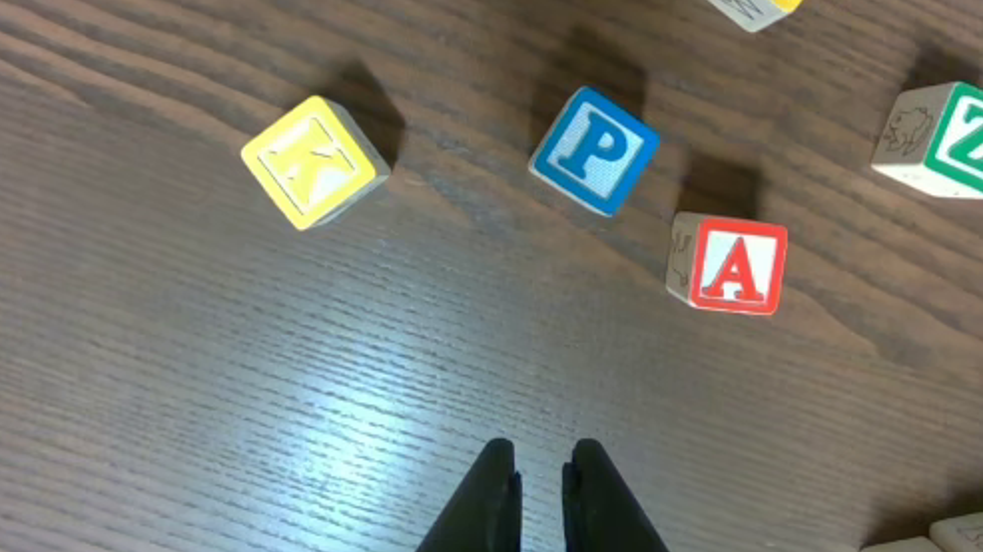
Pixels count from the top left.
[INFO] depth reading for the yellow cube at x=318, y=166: 7.6 in
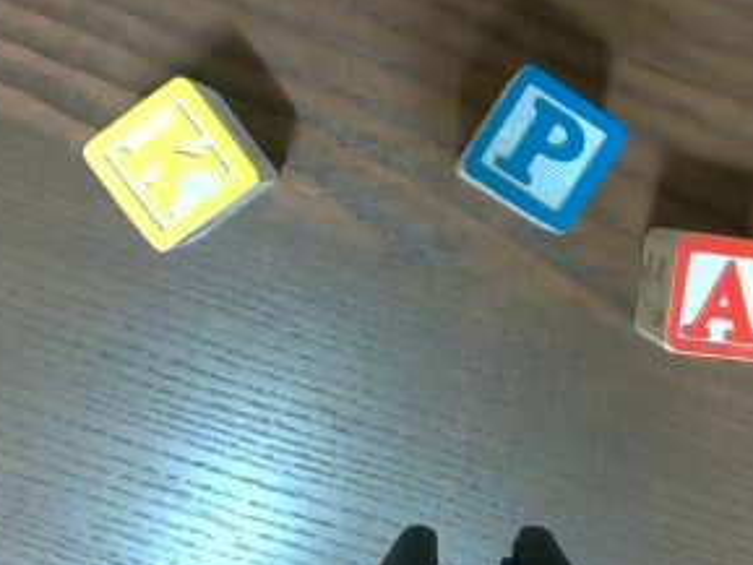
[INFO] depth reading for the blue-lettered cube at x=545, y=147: 7.9 in
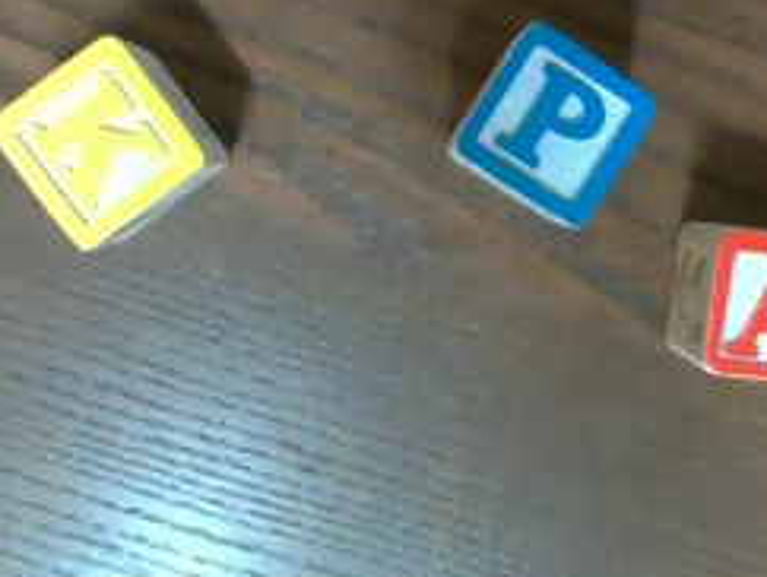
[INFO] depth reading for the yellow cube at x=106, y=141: 7.6 in
